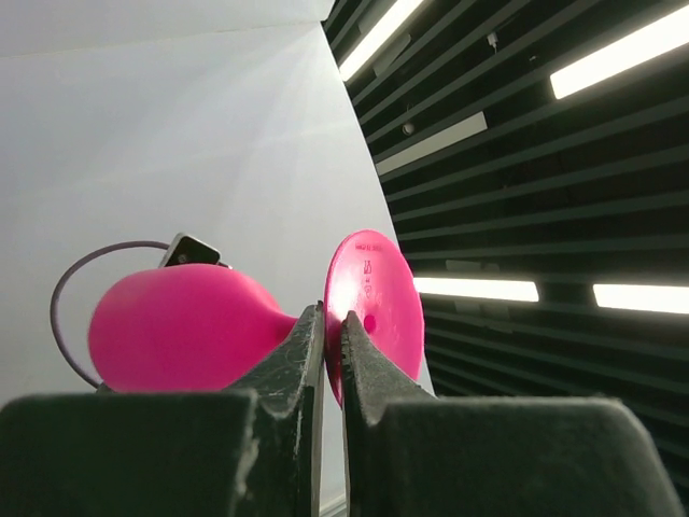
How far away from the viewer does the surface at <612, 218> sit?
184 cm.

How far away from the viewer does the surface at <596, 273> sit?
198 cm.

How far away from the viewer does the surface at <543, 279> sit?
222 cm.

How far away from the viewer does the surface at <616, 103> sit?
165 cm.

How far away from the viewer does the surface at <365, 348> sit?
10 cm.

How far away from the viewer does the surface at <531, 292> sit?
232 cm.

